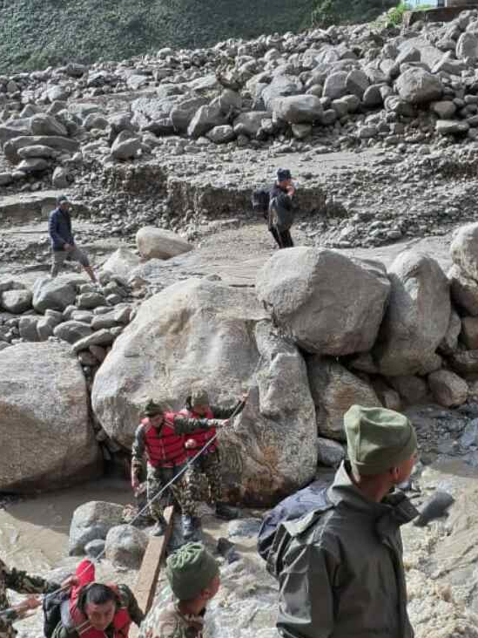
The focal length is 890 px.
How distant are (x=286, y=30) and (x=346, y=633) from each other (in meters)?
47.9

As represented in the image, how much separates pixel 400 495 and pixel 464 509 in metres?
4.17

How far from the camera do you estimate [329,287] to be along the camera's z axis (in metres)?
7.38

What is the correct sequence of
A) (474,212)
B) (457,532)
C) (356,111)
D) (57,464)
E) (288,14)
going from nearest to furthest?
(457,532) < (57,464) < (474,212) < (356,111) < (288,14)

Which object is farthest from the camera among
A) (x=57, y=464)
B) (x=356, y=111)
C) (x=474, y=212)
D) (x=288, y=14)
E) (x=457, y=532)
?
(x=288, y=14)

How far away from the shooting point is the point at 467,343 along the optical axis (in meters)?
7.98

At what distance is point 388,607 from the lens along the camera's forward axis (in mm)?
2594

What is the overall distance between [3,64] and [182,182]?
104 feet

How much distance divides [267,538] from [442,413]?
17.0 feet

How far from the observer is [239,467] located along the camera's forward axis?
6.83 metres

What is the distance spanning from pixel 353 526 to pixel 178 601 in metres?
0.95

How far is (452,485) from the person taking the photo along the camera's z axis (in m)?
6.81

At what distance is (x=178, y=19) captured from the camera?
155 feet

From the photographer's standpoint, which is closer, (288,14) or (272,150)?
(272,150)

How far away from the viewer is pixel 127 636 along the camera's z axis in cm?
409

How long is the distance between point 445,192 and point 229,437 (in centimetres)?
723

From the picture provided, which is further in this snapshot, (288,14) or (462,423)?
(288,14)

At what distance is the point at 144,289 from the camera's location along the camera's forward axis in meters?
9.77

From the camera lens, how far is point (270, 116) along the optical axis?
15930mm

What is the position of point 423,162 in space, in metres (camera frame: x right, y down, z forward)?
(2.76, -2.30, 13.46)

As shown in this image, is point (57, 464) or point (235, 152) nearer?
point (57, 464)

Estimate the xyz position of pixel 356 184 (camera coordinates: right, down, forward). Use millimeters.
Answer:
(1745, -1955, 13320)

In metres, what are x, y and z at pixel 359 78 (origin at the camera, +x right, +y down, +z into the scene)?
(2.10, -4.12, 15.88)
